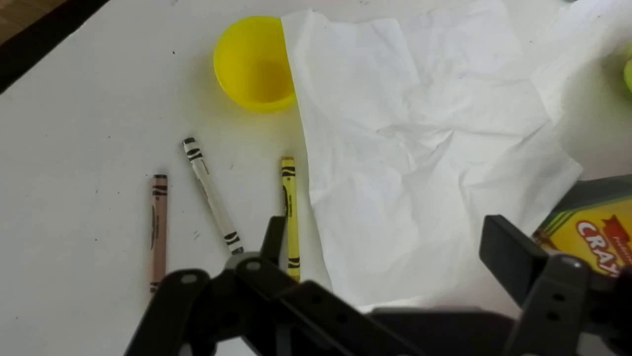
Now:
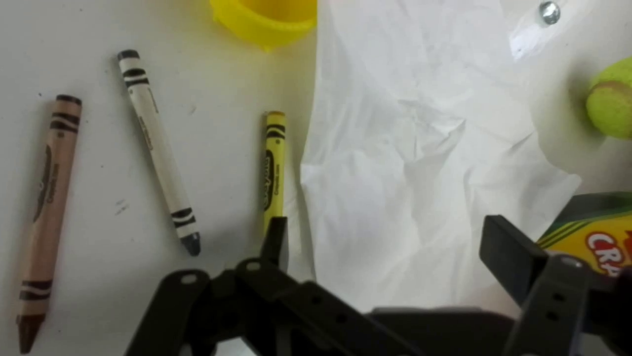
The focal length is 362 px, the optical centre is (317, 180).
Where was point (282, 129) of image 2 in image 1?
[292, 169]
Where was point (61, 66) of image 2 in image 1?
[154, 155]
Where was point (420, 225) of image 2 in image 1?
[419, 225]
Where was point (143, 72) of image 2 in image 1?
[198, 150]
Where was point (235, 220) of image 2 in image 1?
hidden
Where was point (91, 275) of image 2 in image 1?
hidden
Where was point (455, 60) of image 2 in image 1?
[450, 73]
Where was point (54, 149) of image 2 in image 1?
[155, 207]
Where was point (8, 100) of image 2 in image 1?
[132, 182]
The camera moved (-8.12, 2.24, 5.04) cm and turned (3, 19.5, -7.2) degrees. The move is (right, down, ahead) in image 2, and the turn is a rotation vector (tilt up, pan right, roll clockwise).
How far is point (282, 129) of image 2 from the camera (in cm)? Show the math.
Match in image 1: (292, 169)
Lens distortion: small
Without the rotation = (292, 169) rotated by (-3, -19.5, 7.2) degrees = (161, 176)
Disparity in x = 161 - 282 = -121 px
Pixels from centre = 161 - 317 = -156 px
Depth = (focal length · move right - pixels from centre · move ahead) / disparity = (362 · (-8.12) - (-156) · 5.04) / (-121) = (-2939.44 - (-786.24)) / (-121) = -2153.2 / (-121) = 17.8 cm
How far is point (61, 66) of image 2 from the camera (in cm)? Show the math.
Match in image 1: (154, 155)
Lens distortion: small
Without the rotation = (154, 155) rotated by (-3, -19.5, 7.2) degrees = (-23, 136)
Disparity in x = -23 - 61 = -84 px
Pixels from centre = -23 - 317 = -340 px
Depth = (focal length · move right - pixels from centre · move ahead) / disparity = (362 · (-8.12) - (-340) · 5.04) / (-84) = (-2939.44 - (-1713.6)) / (-84) = -1225.84 / (-84) = 14.6 cm
